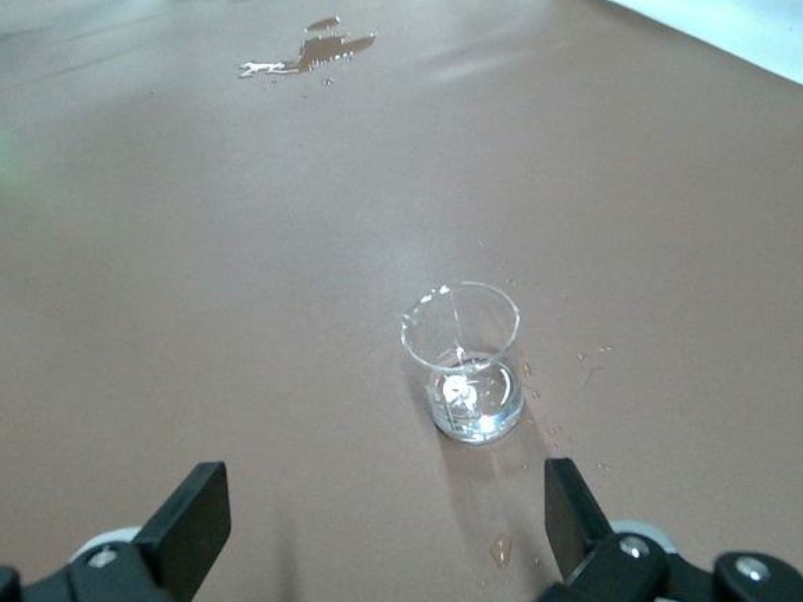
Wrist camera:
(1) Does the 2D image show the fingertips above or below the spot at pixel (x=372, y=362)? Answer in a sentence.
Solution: In the 2D image, the fingertips are below the spot at pixel (x=372, y=362).
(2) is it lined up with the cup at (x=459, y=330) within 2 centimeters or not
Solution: No.
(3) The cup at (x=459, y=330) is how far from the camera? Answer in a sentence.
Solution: Relative to the camera, the cup at (x=459, y=330) sits at a depth of 28.3 centimeters.
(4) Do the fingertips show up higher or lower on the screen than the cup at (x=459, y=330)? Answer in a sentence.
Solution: The fingertips are lower in the shot.
